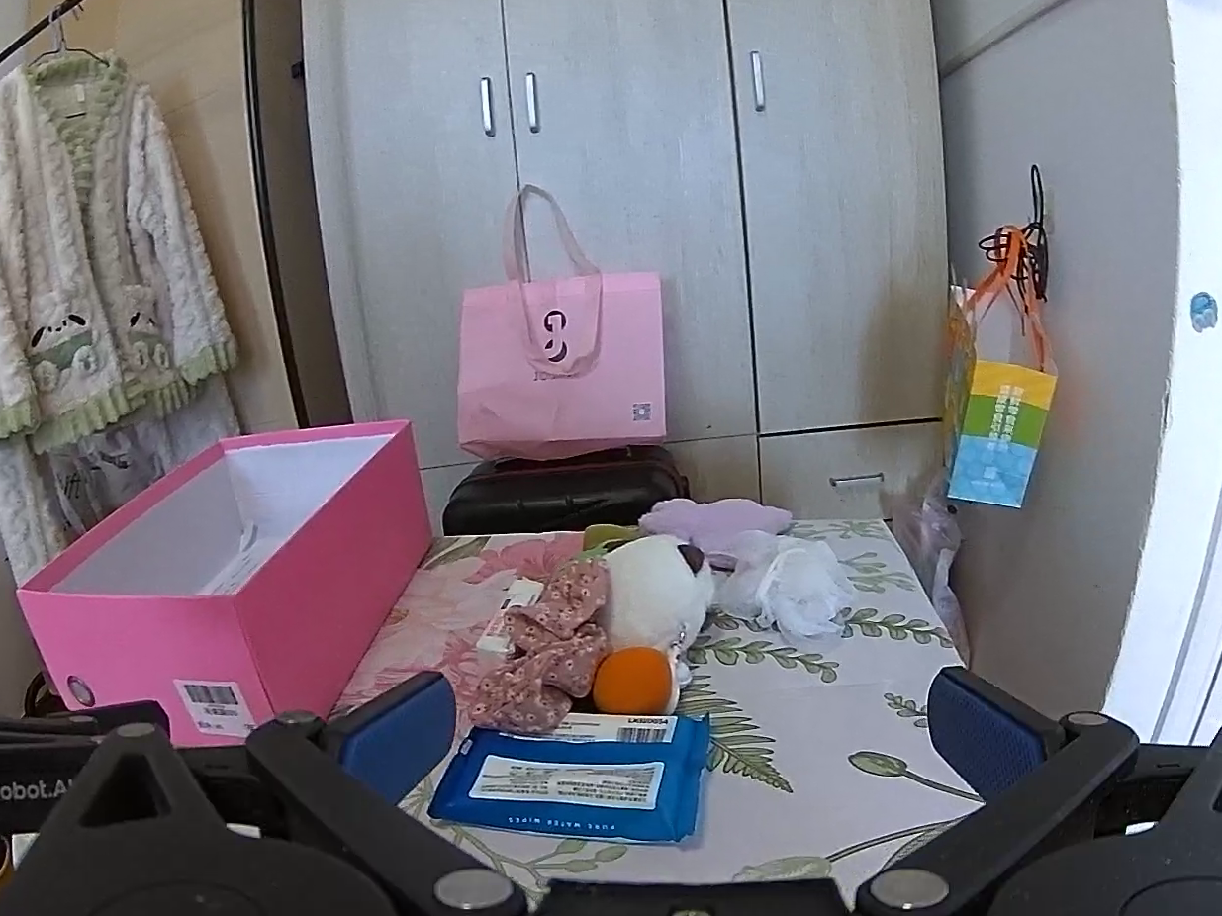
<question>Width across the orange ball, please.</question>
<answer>0.040 meters</answer>
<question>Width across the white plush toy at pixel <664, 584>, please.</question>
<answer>0.059 meters</answer>
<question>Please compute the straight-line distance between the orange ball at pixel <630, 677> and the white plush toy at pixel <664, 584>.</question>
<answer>0.060 meters</answer>
